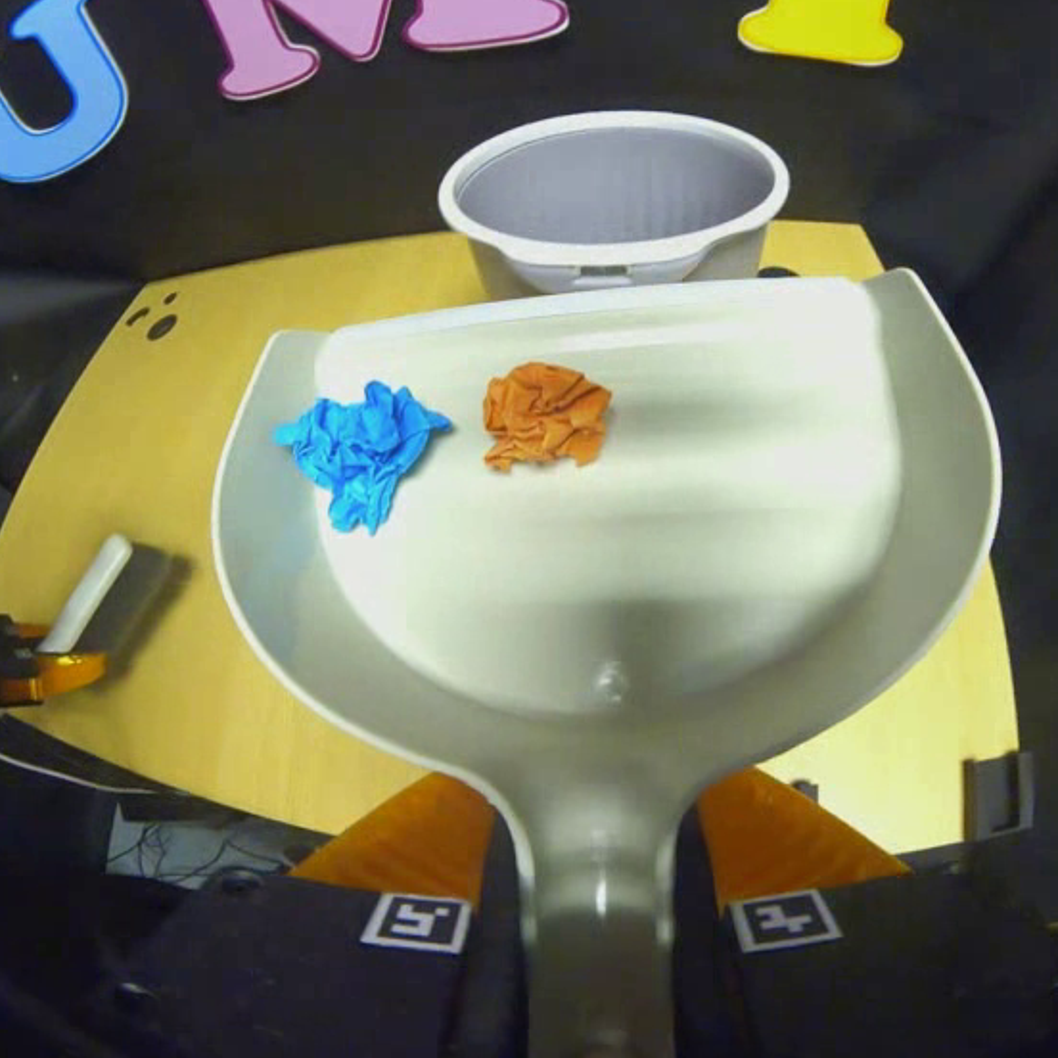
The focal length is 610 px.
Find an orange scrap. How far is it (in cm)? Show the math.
Pixel: (543, 407)
Edge pixels: (485, 418), (604, 413)
Size in the image = √((604 − 485)² + (418 − 413)²) = 119 px
Real size ≈ 3.4 cm
Depth = focal length × real size / size in the image = 610 × 3.4 / 119 = 17.4 cm
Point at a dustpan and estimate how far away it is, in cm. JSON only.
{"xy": [602, 627], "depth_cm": 15.0}
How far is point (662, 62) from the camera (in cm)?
41.2
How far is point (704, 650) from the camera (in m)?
0.144
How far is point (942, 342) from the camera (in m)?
0.138
